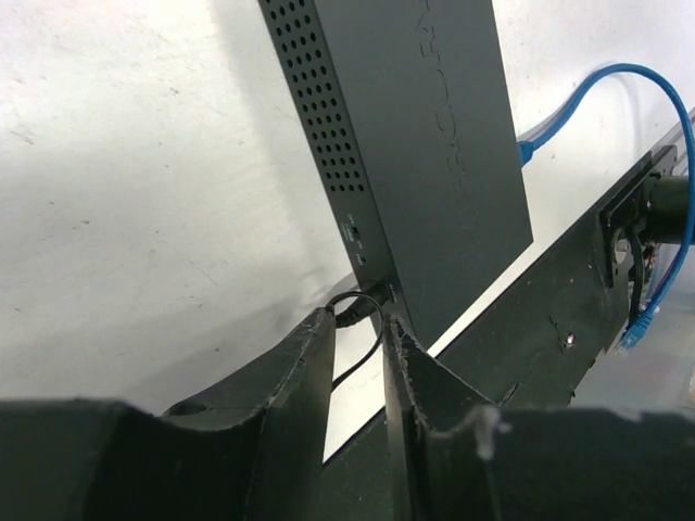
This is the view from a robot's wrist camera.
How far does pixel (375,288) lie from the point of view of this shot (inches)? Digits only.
7.2
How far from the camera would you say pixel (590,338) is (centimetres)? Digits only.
37.4
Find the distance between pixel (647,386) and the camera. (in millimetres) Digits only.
511
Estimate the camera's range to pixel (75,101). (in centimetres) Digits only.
12.4
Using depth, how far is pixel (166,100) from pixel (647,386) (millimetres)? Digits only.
574
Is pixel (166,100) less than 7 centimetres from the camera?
no
